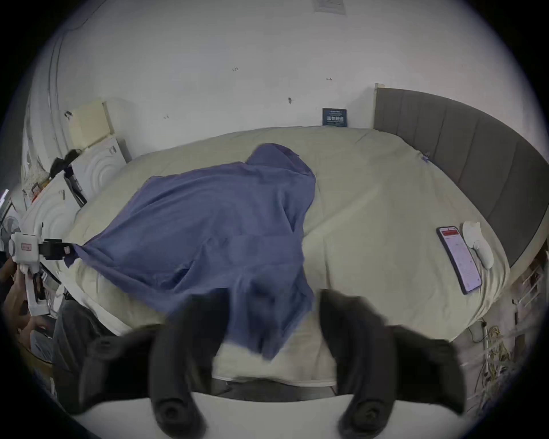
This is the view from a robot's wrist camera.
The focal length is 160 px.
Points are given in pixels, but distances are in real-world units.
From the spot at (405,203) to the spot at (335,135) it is 56.5 centimetres.
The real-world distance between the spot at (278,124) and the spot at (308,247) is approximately 103.9 centimetres.
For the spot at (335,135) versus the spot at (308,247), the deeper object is the spot at (335,135).
